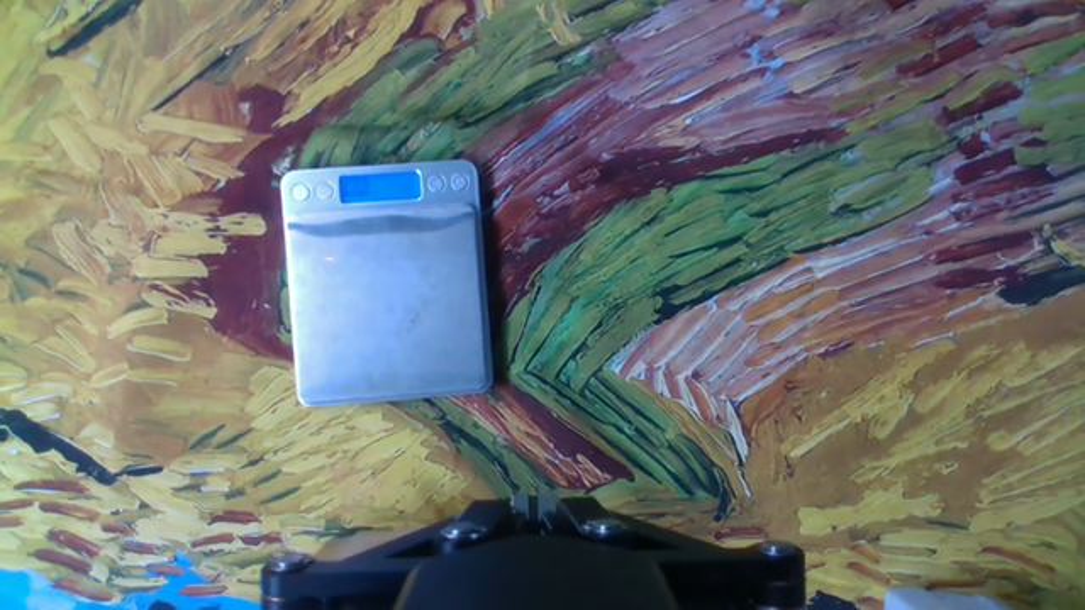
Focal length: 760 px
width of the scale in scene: 101 mm.
